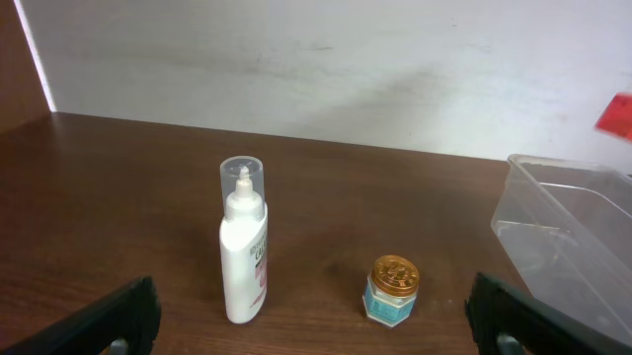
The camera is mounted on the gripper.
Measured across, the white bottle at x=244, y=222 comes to 3.4 centimeters.
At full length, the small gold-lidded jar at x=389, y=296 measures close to 5.9 centimeters.
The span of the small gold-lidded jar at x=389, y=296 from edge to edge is 4.1 centimeters.
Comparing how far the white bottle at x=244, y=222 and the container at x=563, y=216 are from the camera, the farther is the container.
